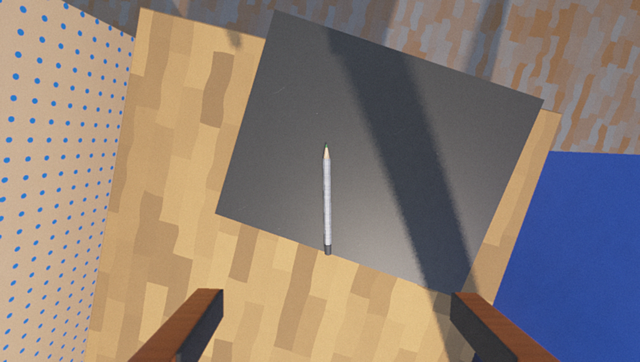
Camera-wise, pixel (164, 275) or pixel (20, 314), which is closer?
pixel (164, 275)
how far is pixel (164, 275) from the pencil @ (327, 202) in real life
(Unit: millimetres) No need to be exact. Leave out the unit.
251
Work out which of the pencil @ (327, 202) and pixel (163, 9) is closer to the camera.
pencil @ (327, 202)
